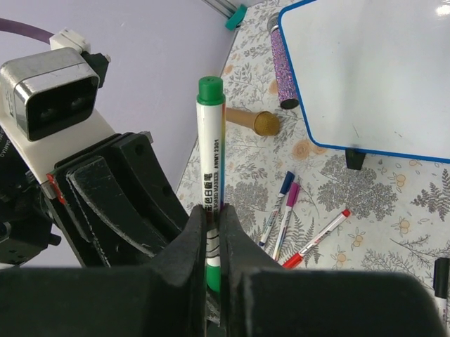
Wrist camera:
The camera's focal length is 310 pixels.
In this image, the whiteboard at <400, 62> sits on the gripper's right.
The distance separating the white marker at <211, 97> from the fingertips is 0.064 m.
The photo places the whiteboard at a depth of 0.321 m.
